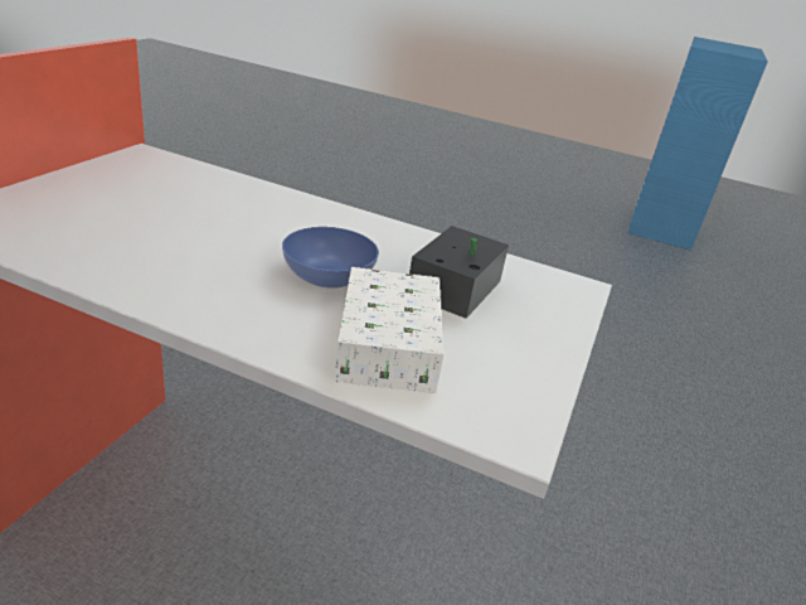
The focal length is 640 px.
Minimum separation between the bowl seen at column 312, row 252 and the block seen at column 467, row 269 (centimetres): 6
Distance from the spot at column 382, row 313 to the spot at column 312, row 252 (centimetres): 30
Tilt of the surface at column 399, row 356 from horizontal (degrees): 88
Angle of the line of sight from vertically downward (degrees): 59
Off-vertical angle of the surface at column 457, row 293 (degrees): 0
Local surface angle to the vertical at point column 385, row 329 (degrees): 90
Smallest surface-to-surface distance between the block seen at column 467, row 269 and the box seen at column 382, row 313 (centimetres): 2
